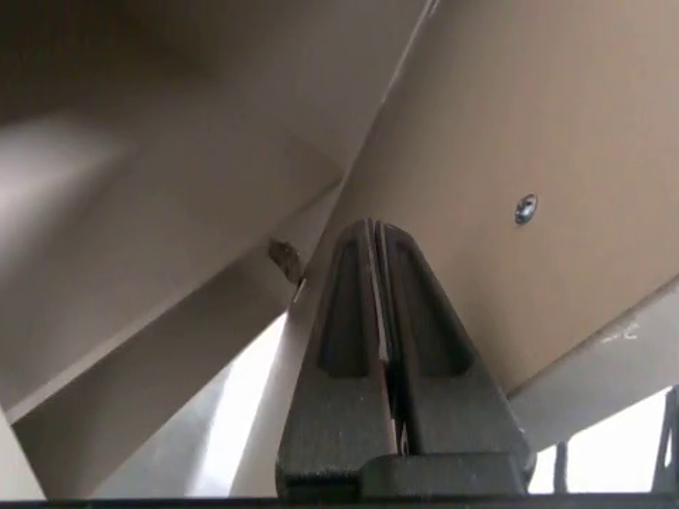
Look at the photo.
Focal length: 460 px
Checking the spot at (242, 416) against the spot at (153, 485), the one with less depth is the spot at (153, 485).
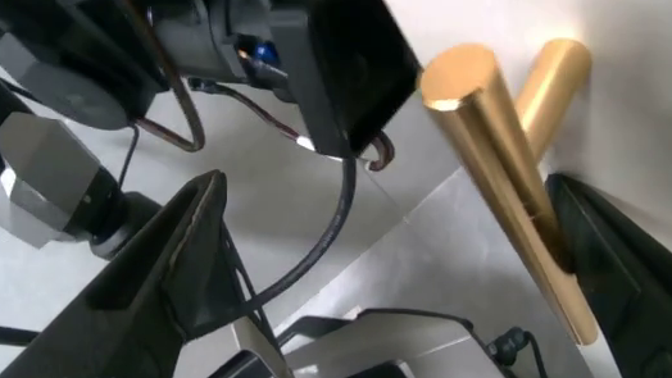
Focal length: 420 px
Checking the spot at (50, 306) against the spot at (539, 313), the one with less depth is the spot at (539, 313).
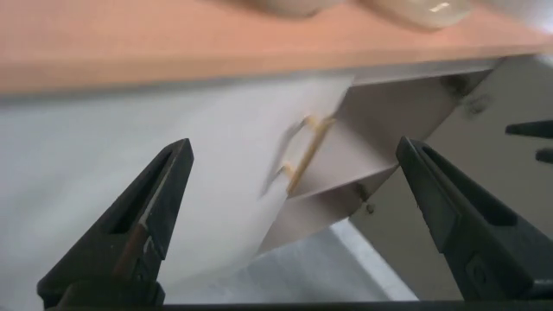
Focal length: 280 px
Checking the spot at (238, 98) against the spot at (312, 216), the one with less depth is the spot at (238, 98).
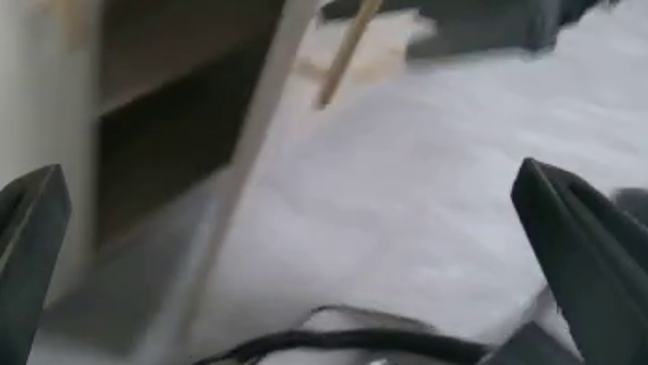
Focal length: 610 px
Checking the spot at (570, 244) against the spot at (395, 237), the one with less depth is the spot at (570, 244).
